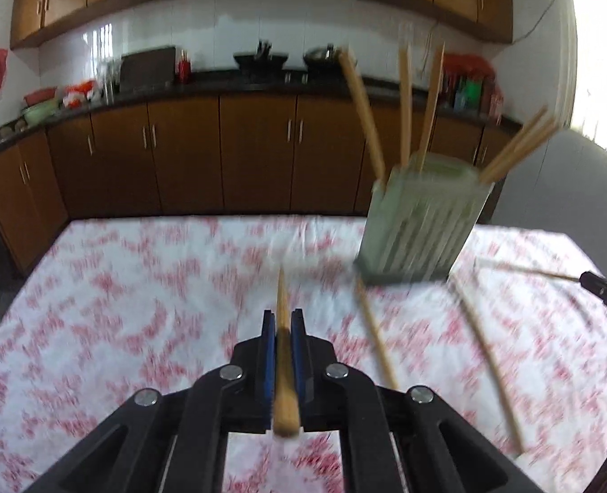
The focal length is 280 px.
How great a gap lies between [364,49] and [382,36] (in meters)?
0.176

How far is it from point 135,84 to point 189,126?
0.723m

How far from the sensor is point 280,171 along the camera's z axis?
4.460 ft

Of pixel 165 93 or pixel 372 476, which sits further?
pixel 165 93

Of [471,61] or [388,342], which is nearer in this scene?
[388,342]

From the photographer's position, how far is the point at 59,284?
0.778 ft

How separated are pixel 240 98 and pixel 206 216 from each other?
2.194ft

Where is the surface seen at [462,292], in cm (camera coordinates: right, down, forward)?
(20.4, 5.7, 30.6)

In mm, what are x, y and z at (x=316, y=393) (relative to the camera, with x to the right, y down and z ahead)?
(4, 42, 71)

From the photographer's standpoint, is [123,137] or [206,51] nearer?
[123,137]

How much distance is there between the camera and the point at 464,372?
0.212 metres

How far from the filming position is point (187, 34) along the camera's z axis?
49.04 inches

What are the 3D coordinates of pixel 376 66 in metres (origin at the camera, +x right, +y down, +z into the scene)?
(0.514, -1.206, 1.520)

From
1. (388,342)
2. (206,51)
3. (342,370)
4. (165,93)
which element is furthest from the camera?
(206,51)

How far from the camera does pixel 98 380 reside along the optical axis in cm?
16.5

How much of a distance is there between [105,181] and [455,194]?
1626mm

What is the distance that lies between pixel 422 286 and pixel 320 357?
0.859ft

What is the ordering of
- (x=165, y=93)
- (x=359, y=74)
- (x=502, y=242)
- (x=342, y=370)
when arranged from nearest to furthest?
(x=342, y=370), (x=502, y=242), (x=165, y=93), (x=359, y=74)

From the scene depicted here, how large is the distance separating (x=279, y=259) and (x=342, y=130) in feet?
3.711

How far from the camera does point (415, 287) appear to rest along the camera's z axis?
0.307m

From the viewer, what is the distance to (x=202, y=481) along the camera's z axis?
36 millimetres

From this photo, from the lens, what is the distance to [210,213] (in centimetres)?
144.9

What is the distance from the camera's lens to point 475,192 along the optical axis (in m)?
0.240
